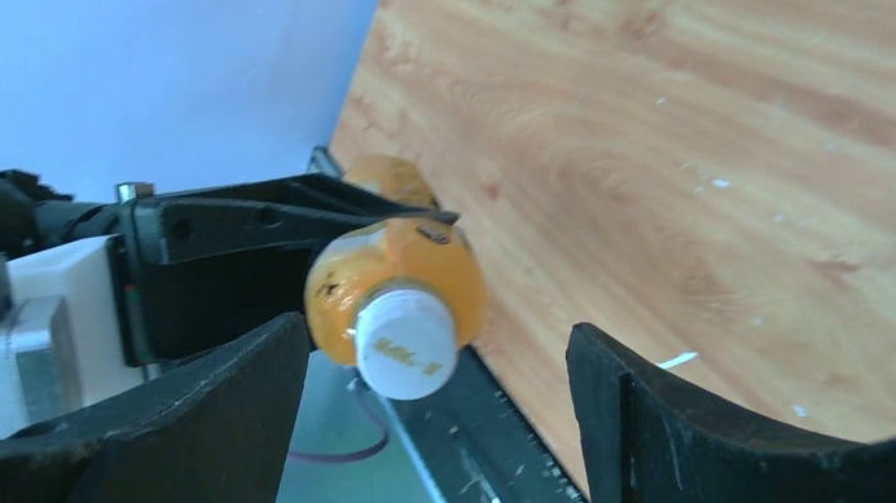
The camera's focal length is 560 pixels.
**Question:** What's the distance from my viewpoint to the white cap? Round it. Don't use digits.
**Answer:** Sixteen centimetres.

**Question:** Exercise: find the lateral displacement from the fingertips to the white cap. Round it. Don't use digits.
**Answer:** One centimetre left.

